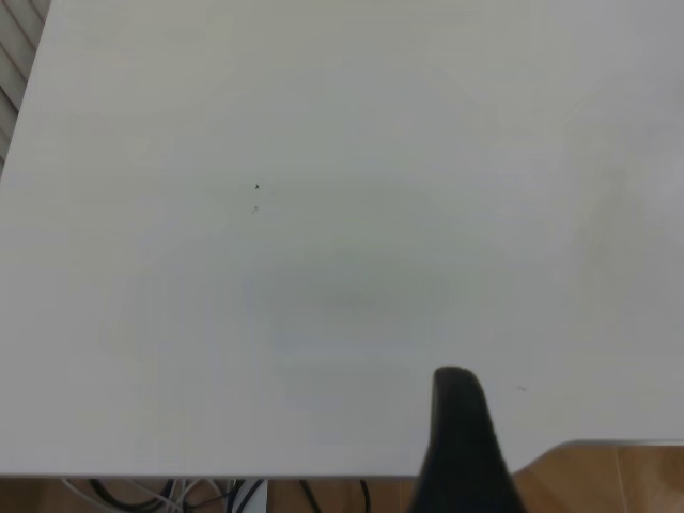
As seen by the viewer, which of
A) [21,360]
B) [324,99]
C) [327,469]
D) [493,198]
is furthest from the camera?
[324,99]

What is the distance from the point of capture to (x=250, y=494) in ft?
4.42

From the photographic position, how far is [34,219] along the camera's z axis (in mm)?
532

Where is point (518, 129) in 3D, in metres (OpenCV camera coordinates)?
(0.147, -0.117, 0.572)

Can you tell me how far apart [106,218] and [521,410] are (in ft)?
1.16

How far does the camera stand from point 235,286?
507mm

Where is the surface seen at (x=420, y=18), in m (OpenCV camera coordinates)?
(0.068, -0.235, 0.628)

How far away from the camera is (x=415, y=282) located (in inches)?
20.04

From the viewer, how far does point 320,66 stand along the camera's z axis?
60.3cm

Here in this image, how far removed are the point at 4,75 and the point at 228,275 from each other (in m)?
0.36

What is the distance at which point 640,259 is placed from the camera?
0.52m

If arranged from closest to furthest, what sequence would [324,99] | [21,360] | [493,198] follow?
[21,360]
[493,198]
[324,99]

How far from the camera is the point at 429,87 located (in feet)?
1.94

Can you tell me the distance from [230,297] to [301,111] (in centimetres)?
18.6

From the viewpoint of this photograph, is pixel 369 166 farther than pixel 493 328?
Yes

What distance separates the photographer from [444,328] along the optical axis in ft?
1.62

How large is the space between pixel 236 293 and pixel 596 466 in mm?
1093

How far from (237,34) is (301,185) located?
178 millimetres

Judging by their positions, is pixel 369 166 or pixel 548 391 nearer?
pixel 548 391

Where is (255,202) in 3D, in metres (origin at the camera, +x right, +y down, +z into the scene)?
(-0.077, -0.051, 0.540)

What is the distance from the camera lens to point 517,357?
0.48 meters

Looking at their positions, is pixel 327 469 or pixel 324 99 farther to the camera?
pixel 324 99
